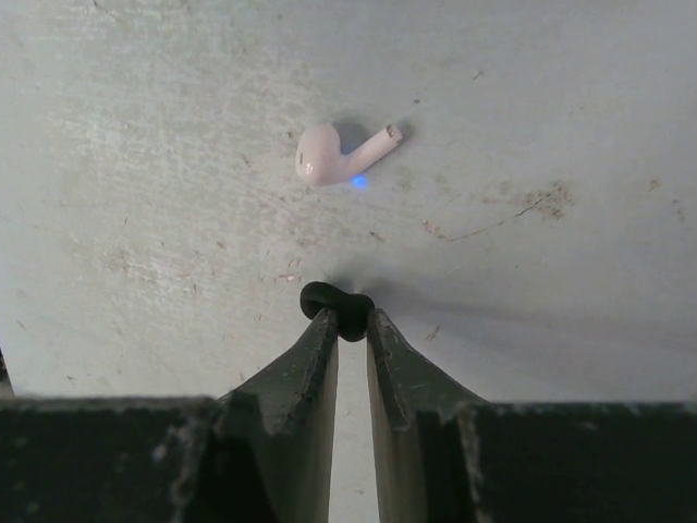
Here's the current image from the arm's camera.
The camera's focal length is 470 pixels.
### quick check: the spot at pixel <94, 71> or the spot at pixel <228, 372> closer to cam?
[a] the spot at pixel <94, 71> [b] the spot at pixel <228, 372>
a

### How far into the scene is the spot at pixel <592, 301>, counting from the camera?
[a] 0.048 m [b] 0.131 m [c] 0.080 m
b

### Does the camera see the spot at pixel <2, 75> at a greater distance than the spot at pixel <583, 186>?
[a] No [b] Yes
b

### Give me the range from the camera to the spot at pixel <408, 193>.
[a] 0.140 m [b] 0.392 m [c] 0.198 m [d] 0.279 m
a

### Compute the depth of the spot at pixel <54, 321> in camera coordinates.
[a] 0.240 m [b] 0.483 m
a

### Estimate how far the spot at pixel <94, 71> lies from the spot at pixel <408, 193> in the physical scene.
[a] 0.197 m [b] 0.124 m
b

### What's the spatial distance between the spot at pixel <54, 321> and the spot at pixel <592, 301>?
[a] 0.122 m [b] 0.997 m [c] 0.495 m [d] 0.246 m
d

